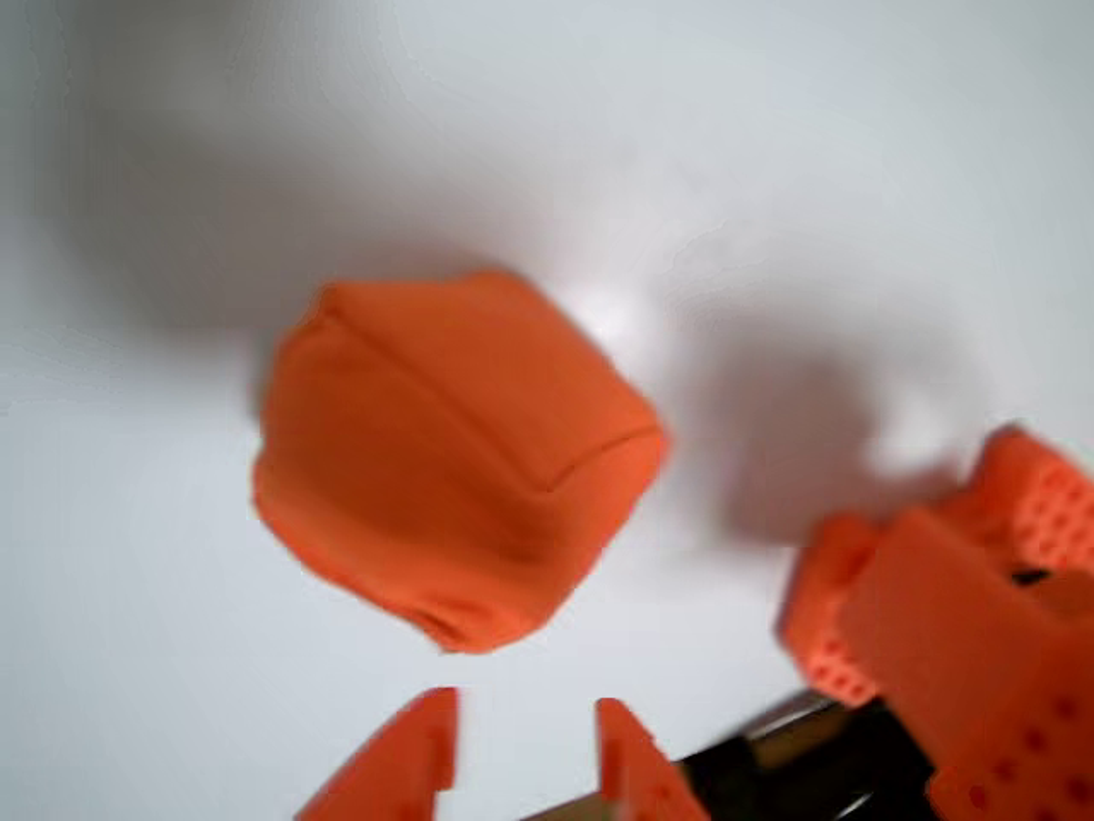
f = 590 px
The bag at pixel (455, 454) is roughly 0.073 m across.
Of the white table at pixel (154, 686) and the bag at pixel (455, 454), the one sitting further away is the white table.
